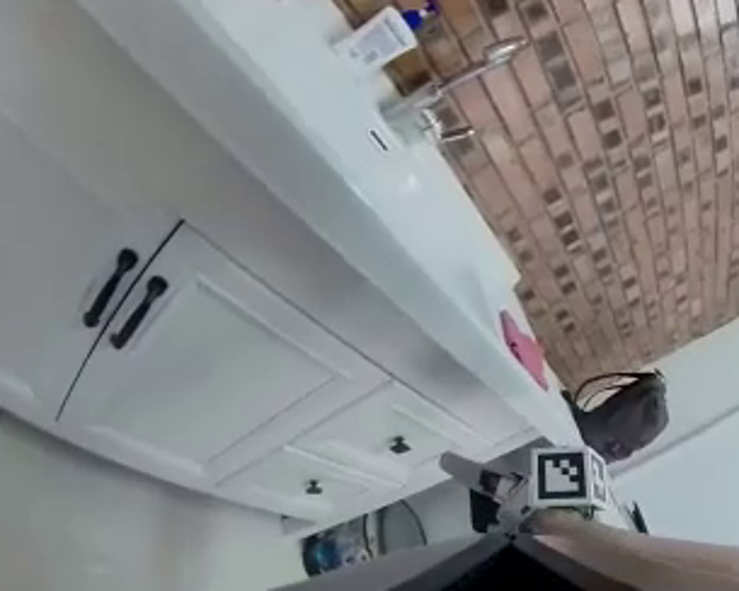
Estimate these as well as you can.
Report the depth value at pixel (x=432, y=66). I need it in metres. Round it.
From the lens, pixel (x=432, y=66) is about 0.73 metres away.

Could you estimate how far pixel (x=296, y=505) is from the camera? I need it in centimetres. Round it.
The distance from the camera to pixel (x=296, y=505) is 72 centimetres.

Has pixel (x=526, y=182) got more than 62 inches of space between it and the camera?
No.

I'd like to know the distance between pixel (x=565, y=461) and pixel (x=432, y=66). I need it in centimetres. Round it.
As the crow flies, pixel (x=565, y=461) to pixel (x=432, y=66) is 79 centimetres.

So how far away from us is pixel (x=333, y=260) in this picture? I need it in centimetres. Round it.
The estimated depth of pixel (x=333, y=260) from the camera is 39 centimetres.

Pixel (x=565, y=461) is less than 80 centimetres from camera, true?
Yes.

